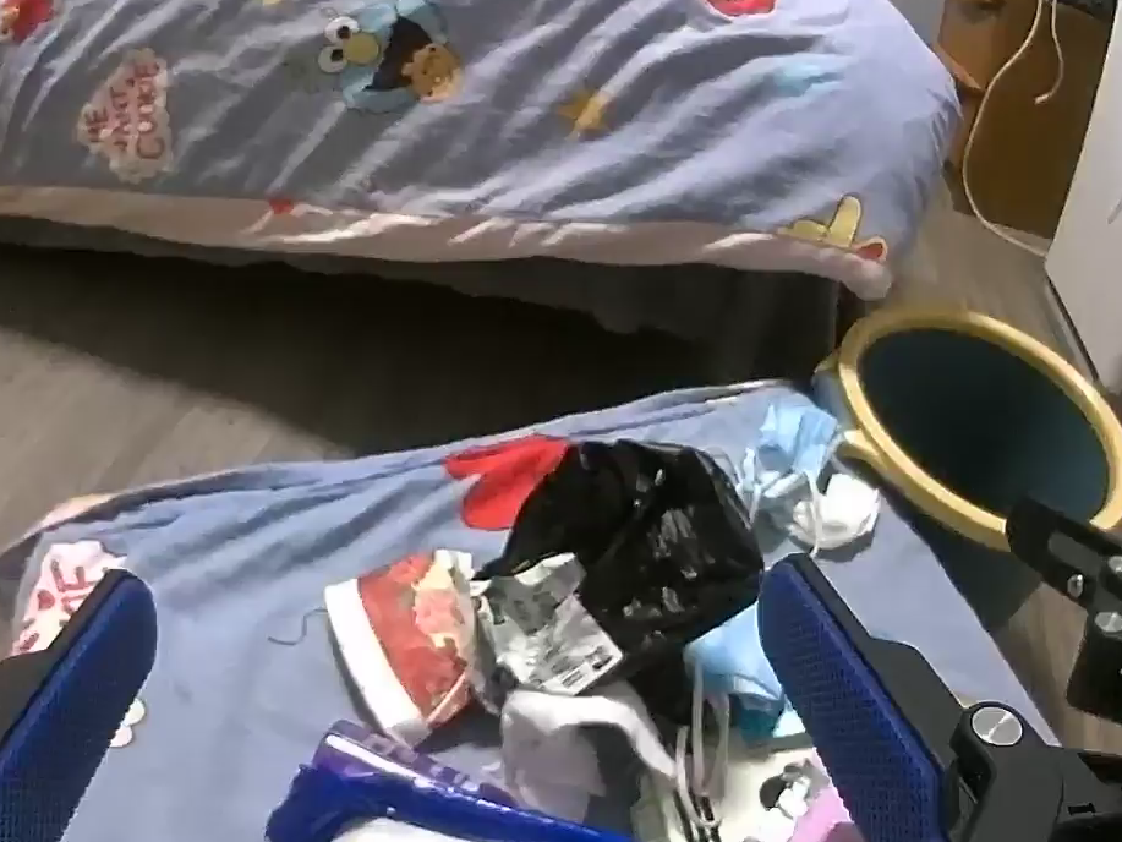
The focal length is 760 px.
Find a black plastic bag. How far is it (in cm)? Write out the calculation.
Location: (653, 528)
Edges: (587, 613), (712, 461)
Span in pixels = √((712 − 587)² + (613 − 461)²) = 197 px
Actual span ≈ 7.8 cm
Distance from the camera = focal length × actual span ÷ span in pixels = 760 × 7.8 ÷ 197 = 30.1 cm
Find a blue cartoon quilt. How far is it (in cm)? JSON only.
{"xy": [565, 59], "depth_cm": 60.2}
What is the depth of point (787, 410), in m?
0.432
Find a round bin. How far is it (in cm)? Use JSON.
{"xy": [965, 417], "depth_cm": 56.0}
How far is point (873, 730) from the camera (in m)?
0.075
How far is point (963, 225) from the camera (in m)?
1.272
